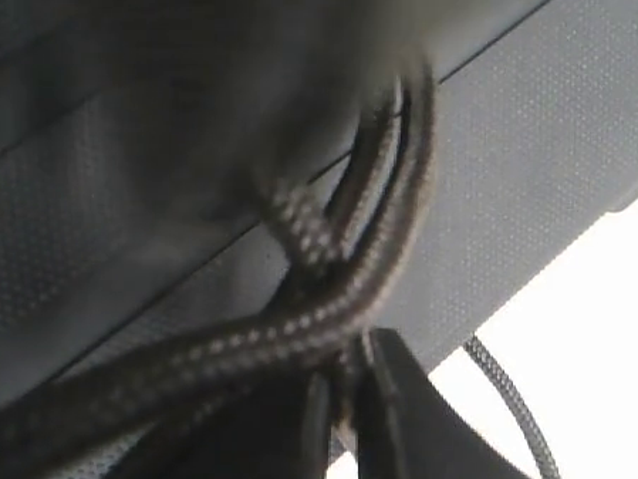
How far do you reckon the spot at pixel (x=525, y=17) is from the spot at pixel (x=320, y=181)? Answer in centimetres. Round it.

7 centimetres.

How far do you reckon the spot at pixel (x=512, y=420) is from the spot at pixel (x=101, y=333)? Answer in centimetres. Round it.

18 centimetres.

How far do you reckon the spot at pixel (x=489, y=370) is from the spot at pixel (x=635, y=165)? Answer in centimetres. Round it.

10 centimetres.

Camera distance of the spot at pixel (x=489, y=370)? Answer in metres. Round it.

0.25 metres.

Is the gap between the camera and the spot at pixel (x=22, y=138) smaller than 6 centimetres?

No.

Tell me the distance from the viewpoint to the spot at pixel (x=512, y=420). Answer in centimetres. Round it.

27 centimetres.

